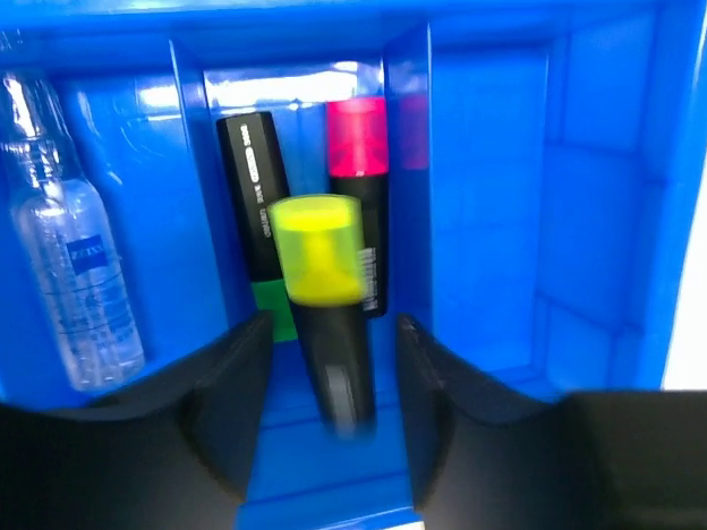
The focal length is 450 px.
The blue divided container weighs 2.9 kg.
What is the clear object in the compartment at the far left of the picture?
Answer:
a clear bottle
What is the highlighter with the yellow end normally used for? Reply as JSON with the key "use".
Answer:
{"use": "marking text"}
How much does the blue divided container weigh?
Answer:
2.9 kg
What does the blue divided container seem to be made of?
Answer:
plastic
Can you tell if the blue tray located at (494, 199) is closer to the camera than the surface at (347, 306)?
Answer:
nope
